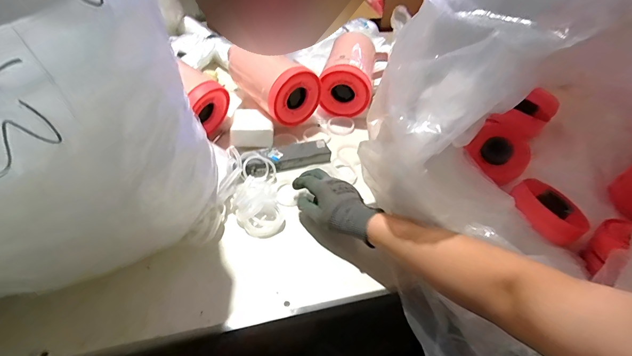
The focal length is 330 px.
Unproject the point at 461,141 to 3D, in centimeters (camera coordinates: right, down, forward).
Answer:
(19.6, -4.9, 44.3)

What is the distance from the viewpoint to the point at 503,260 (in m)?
0.393

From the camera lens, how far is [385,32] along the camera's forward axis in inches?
50.96

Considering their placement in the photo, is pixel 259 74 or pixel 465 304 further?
pixel 259 74

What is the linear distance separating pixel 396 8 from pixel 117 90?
109.1 cm

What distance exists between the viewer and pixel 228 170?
24.15 inches

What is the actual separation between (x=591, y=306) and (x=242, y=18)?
164.4cm

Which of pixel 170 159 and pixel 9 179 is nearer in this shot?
pixel 9 179

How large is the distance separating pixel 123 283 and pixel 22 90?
0.361 metres

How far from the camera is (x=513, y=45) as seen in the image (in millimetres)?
337

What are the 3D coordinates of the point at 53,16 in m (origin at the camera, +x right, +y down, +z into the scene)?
(-0.189, -0.116, 0.236)

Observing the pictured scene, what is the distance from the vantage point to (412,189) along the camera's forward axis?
466 mm

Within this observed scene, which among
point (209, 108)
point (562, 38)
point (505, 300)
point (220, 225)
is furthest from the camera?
point (209, 108)

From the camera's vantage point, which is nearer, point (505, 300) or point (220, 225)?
point (505, 300)

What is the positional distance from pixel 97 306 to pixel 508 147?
0.830 meters

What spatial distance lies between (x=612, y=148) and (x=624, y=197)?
26.1 centimetres

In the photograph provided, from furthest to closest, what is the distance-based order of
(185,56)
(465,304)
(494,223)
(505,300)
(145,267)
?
(185,56)
(145,267)
(494,223)
(465,304)
(505,300)

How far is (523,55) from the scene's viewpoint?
0.352 metres

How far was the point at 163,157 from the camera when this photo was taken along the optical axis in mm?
389

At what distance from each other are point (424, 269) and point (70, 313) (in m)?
0.494

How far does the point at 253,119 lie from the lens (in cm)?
73.5

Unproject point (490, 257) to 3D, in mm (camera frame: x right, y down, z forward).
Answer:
(214, 97, 401)

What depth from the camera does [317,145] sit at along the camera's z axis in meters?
0.740
